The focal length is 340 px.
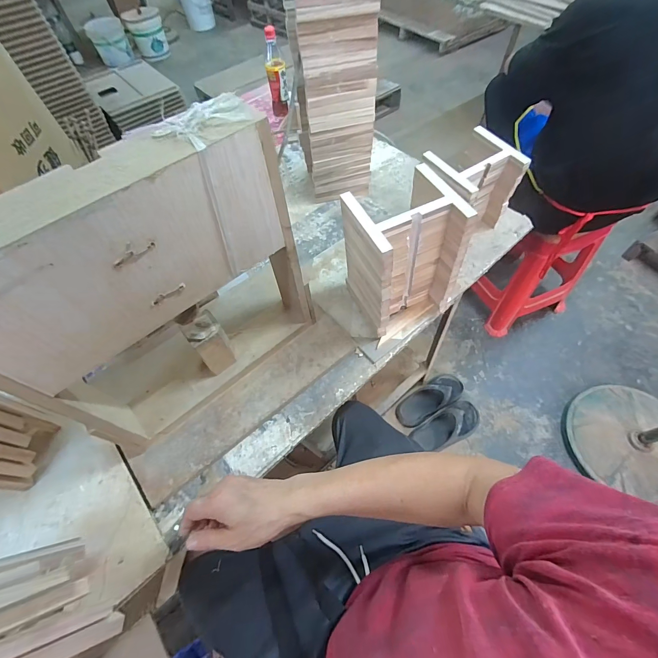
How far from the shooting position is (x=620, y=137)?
773 millimetres

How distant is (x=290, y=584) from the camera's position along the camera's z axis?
1.825 ft

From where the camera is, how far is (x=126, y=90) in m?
1.930

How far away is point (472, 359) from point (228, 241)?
1.170 metres

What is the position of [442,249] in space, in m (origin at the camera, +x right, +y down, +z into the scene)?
(0.203, -0.142, 0.603)

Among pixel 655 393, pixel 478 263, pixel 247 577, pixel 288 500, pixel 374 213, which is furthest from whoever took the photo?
pixel 655 393

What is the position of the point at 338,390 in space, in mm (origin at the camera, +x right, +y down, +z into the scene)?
(18, 119, 652)

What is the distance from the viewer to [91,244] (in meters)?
0.319

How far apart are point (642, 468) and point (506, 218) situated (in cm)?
89.3

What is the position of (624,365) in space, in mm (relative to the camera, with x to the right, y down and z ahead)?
(1106, 137, 1260)

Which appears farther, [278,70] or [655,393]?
[655,393]

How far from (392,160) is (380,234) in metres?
0.597

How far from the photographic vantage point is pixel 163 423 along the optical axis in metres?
0.600

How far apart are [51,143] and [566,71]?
1.483m

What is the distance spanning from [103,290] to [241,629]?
1.829 feet

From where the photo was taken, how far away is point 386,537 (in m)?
0.562

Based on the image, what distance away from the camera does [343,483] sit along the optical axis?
0.405m

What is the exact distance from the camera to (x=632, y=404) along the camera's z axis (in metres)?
1.121

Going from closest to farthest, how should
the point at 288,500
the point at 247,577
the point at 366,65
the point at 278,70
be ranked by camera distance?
1. the point at 288,500
2. the point at 247,577
3. the point at 366,65
4. the point at 278,70

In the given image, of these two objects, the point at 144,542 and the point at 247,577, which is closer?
the point at 144,542

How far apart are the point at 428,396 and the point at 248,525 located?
3.147 feet

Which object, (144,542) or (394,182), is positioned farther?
(394,182)

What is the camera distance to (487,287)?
130.8 centimetres
